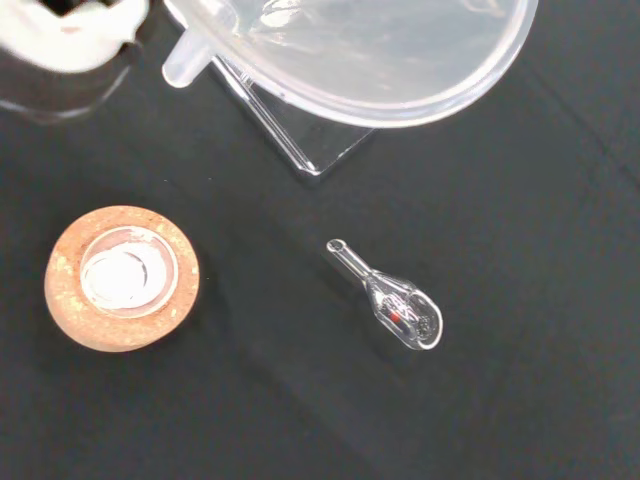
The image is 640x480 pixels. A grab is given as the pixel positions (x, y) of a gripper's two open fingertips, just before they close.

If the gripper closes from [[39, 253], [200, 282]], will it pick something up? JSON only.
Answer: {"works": true}

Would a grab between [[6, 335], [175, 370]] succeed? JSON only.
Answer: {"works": false, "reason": "slips"}

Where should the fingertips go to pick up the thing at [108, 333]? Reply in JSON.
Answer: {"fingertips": [[56, 230], [183, 328]]}

